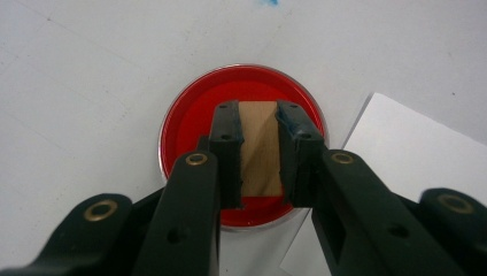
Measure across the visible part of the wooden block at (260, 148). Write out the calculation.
True size: about 3.5 cm
Edge pixels: (259, 101), (262, 196)
Size in the image = sqrt((262 - 259)^2 + (196 - 101)^2) = 95 px
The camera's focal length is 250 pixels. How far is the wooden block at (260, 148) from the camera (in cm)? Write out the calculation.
Depth = focal length * true size / size in the image = 250 * 3.5 / 95 = 9.2 cm
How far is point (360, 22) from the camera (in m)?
0.140
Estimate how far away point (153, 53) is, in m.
0.145
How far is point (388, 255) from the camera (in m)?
0.044
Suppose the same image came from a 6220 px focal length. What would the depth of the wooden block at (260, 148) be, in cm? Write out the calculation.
Depth = focal length * true size / size in the image = 6220 * 3.5 / 95 = 229.2 cm
